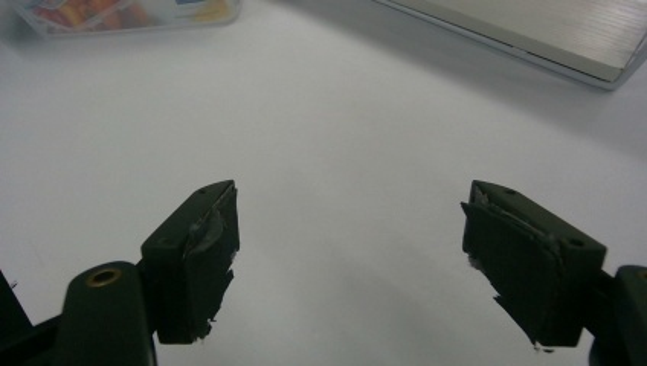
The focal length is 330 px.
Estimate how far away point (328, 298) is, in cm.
15.9
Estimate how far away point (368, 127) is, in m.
0.207
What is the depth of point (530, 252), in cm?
7.3
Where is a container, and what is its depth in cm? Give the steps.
Pixel: (130, 17)
Edges: (23, 18), (235, 18)
Size in the image = 235 - 23 = 212 px
Actual size ~ 16.9 cm
Distance from the camera = focal length * actual size / size in the image = 330 * 16.9 / 212 = 26.3 cm
